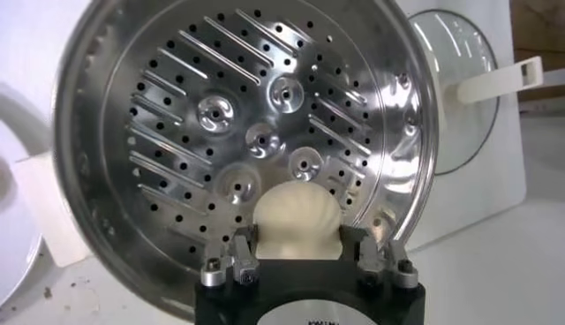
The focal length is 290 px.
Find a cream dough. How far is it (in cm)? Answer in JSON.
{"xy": [297, 214], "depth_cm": 22.5}
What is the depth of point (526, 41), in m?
1.520
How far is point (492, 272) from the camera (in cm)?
42.8
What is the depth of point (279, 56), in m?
0.286
